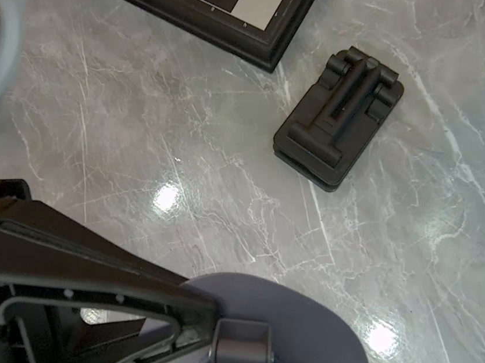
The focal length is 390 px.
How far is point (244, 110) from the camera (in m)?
0.381
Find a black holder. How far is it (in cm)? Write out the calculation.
Pixel: (323, 137)
Edge pixels: (305, 93), (370, 138)
Apparent span = √((370 − 305)² + (138 − 93)²) = 79 px
True span ≈ 6.8 cm
Distance = focal length × true span ÷ apparent span = 390 × 6.8 ÷ 79 = 33.6 cm
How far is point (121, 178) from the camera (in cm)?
38.7
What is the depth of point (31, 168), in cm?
40.5
